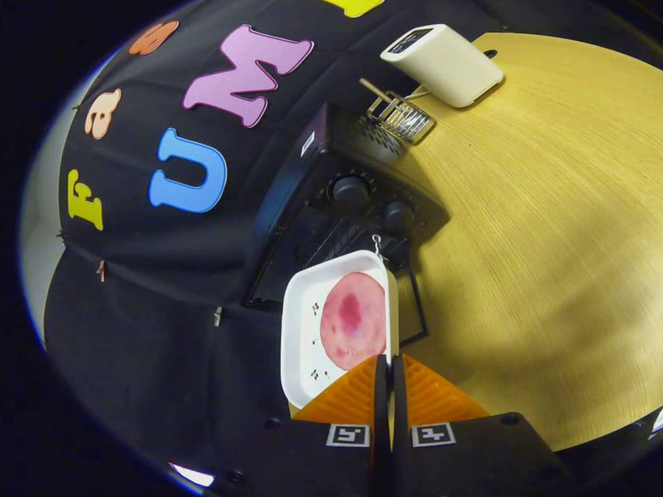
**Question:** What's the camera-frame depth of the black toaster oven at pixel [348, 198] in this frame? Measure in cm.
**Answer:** 24.4

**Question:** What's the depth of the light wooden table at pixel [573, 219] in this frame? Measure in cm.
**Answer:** 14.8

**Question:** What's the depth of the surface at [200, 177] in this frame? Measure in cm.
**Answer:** 80.6

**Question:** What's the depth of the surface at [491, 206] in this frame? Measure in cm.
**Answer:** 24.7

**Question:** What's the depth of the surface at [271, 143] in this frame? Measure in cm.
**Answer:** 74.8

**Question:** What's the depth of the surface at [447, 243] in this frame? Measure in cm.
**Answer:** 29.4

